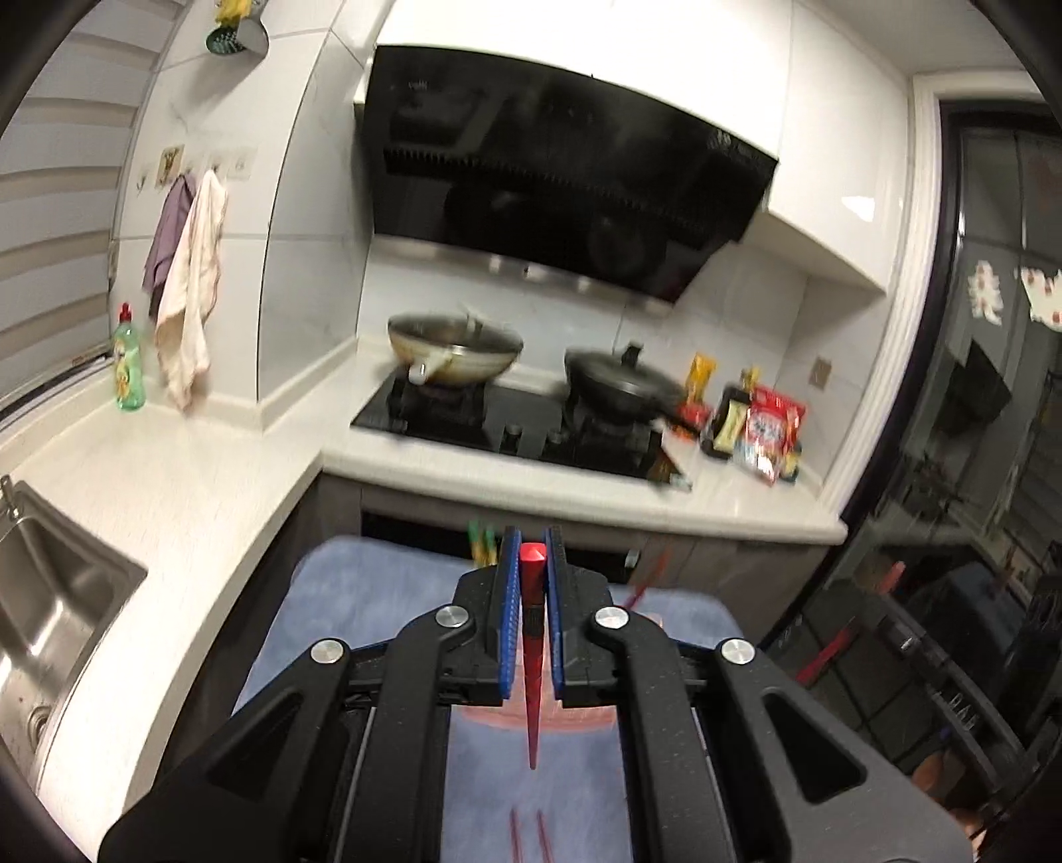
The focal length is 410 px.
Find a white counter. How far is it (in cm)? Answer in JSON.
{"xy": [199, 477], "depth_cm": 48.2}
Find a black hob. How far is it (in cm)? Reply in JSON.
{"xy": [504, 425], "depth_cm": 86.7}
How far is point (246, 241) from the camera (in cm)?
50.7
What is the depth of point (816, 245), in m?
0.77
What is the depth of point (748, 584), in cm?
92.5
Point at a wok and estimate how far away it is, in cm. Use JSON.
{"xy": [459, 351], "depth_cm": 80.8}
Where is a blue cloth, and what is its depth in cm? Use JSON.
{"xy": [371, 597], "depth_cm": 48.4}
